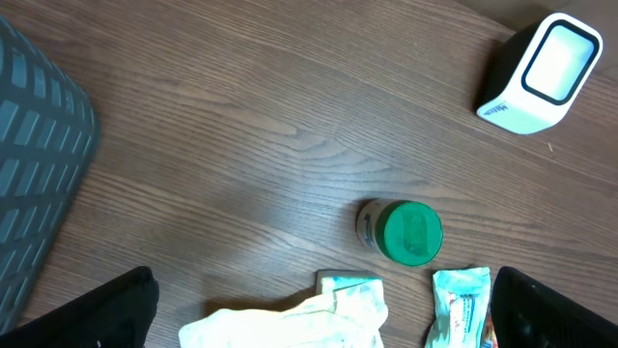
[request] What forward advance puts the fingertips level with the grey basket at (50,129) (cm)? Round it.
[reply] I'd say 15 centimeters.
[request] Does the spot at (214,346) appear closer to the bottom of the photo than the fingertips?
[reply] Yes.
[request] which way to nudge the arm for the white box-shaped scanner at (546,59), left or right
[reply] Right, as far as I can tell.
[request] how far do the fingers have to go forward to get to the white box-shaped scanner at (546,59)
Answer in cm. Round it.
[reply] Looks like 32 centimeters.
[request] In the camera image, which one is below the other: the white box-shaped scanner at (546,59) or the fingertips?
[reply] The fingertips appear below the white box-shaped scanner at (546,59) in the camera image.
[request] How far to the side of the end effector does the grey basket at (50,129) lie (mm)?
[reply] My estimate is 190 millimeters to the left.
